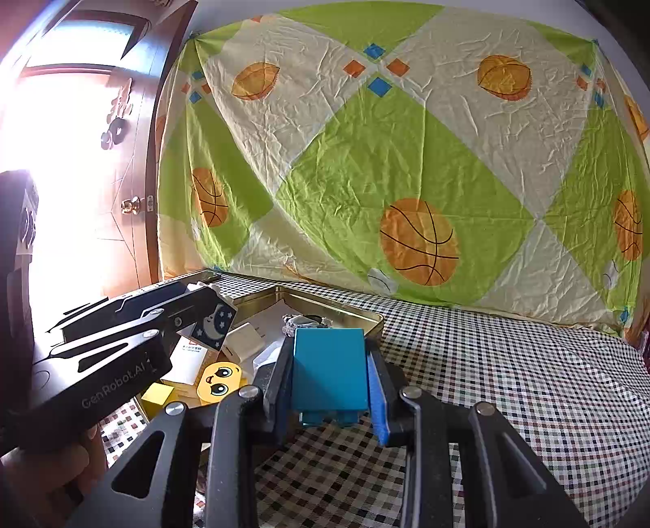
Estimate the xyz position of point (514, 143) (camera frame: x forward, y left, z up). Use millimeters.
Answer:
(314, -346, 252)

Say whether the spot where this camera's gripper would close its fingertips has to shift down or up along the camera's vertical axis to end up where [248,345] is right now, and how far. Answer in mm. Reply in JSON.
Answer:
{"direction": "down", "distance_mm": 42}

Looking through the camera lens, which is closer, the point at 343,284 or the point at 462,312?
the point at 462,312

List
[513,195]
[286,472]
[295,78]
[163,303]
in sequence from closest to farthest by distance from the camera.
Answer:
[163,303]
[286,472]
[513,195]
[295,78]

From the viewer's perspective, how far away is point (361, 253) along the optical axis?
488 millimetres

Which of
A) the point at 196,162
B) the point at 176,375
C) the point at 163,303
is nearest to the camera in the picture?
the point at 163,303

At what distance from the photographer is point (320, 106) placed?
1.379 feet

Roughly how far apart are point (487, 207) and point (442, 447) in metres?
0.444

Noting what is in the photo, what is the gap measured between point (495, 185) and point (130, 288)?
1215mm

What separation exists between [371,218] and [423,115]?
0.229 metres

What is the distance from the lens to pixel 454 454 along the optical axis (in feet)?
0.516

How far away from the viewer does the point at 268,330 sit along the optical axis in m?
0.349

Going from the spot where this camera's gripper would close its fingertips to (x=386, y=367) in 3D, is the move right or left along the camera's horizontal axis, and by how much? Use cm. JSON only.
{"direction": "right", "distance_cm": 2.2}

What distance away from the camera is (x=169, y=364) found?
0.089 metres

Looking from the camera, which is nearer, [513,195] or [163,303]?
[163,303]

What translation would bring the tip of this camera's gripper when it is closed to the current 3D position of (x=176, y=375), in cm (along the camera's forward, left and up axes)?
(6.8, 14.9, -5.6)

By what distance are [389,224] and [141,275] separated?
0.853m

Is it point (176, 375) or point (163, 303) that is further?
point (176, 375)

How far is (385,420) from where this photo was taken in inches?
2.68

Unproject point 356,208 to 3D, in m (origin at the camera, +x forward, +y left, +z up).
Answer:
(0.459, -0.054, 0.136)

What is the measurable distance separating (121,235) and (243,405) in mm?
1062

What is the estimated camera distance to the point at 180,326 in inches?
4.66

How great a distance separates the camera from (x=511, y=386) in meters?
0.230

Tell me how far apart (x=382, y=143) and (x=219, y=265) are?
0.488 m

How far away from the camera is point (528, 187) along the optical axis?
326mm

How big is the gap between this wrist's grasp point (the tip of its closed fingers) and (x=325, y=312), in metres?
0.250

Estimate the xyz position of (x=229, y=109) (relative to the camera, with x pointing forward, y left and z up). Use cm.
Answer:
(47.9, 24.4, 42.4)
